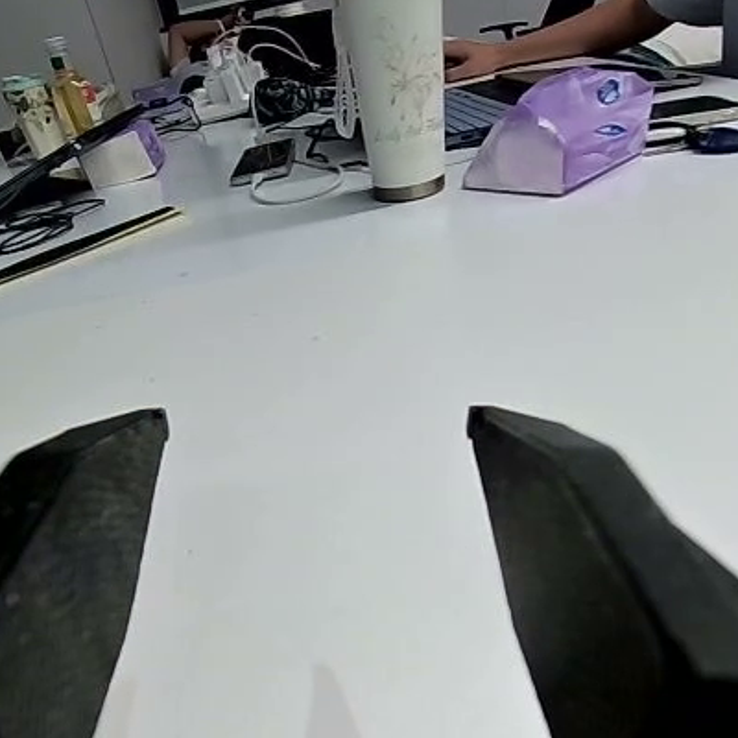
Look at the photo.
| the purple case measured width | 12.2 cm |
| the purple case at (558, 128) to the pale cup at (388, 63) straight line | 13.2 cm |
| lens-to-purple case distance | 40.5 cm |
